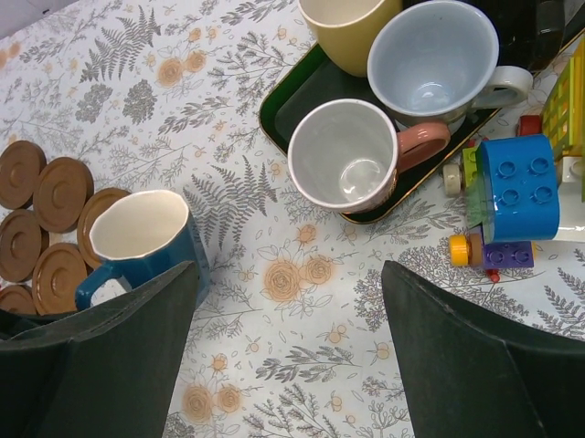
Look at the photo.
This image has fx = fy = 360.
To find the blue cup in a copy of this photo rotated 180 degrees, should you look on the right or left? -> Right
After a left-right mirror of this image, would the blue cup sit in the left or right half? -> Right
